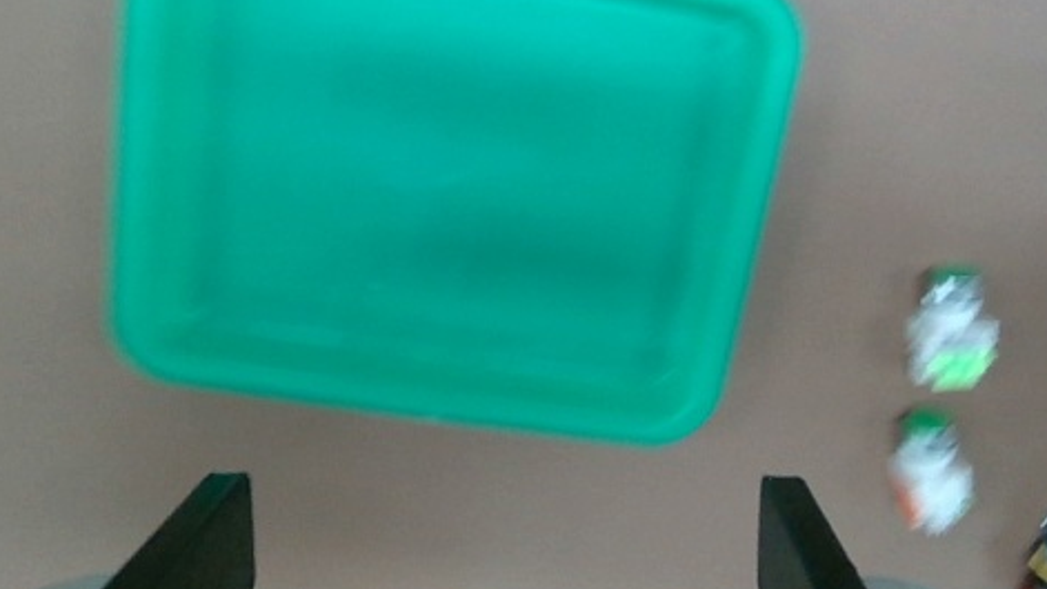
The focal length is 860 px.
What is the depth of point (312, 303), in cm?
49.3
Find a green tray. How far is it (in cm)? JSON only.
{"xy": [445, 170], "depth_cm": 47.4}
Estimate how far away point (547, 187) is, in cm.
47.9
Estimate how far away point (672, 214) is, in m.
0.485
